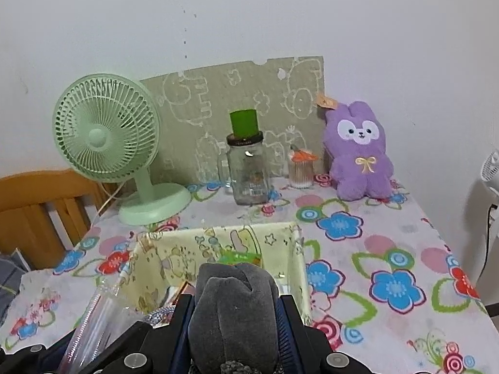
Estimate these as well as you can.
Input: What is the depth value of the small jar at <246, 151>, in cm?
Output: That's 54.5 cm.
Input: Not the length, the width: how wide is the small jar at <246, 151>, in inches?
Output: About 2.7 in, judging by the image.
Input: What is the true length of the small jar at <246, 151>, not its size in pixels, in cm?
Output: Maybe 13.5 cm.
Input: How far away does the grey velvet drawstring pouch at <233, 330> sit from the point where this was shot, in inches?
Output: I'd estimate 3.5 in.
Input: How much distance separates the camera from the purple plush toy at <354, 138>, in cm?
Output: The camera is 54.1 cm from the purple plush toy at <354, 138>.
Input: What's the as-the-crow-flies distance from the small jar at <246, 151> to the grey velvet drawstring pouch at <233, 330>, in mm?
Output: Around 490 mm.
